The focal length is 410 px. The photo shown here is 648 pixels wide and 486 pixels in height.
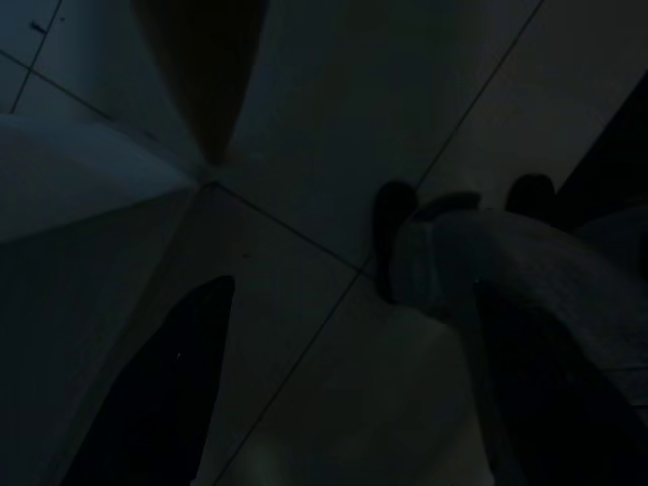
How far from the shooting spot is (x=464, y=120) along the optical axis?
22.88 inches

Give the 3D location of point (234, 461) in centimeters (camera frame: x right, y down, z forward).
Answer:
(-15.5, 38.1, 69.6)

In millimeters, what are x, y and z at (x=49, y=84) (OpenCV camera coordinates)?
(-394, -225, 575)

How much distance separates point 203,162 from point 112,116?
5.61 inches

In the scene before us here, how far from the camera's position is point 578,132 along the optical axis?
585mm

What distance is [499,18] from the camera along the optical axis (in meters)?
0.547

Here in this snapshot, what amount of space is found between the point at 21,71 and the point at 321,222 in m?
0.480

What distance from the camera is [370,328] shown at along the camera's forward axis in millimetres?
642

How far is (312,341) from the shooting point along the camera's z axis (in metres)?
0.652

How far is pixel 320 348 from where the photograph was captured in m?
0.649

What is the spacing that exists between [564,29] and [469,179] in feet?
0.774

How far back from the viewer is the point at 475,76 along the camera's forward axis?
564 millimetres

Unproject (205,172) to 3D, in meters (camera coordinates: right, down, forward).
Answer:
(-0.176, -0.102, 0.599)

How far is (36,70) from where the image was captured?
572mm

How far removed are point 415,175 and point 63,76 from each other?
525 millimetres

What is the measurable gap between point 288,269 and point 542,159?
1.358ft

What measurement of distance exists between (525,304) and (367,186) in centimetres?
52.1

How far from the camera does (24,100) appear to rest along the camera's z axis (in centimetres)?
58.2
